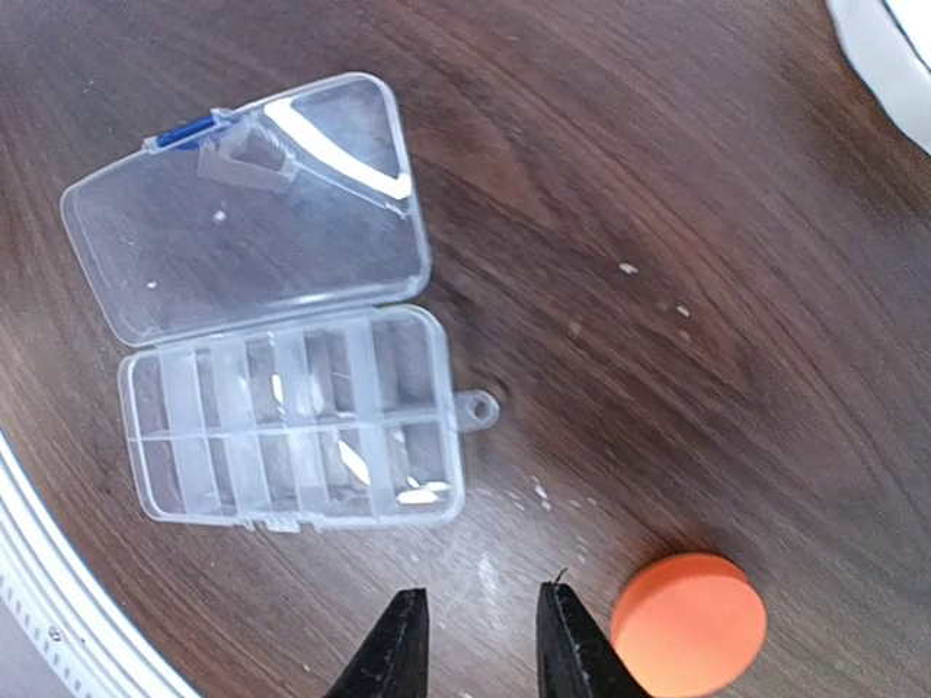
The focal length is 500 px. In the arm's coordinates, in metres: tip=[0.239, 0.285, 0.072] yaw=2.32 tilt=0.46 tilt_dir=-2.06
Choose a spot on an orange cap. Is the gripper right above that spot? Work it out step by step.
Orange cap: pixel (690, 617)
Spot straight below the gripper: (510, 516)
Offset right in the image ~ 0.058 m
Offset up in the image ~ -0.031 m
Image right, in the arm's axes = (cos(yaw), sin(yaw)) = (cos(2.32), sin(2.32)) = (-0.681, 0.732)
Image up, in the arm's axes = (-sin(yaw), cos(yaw)) = (-0.732, -0.681)
Move = offset right * image right + offset up * image up = 0.058 * (-0.681, 0.732) + (-0.031) * (-0.732, -0.681) = (-0.017, 0.064) m
Target = tip + move = (0.239, 0.285) + (-0.017, 0.064) = (0.222, 0.349) m
Length of the move = sqrt((-0.017)**2 + 0.064**2) = 0.066 m
Lined up (within 0.02 m)? 0.066 >= 0.02, so no
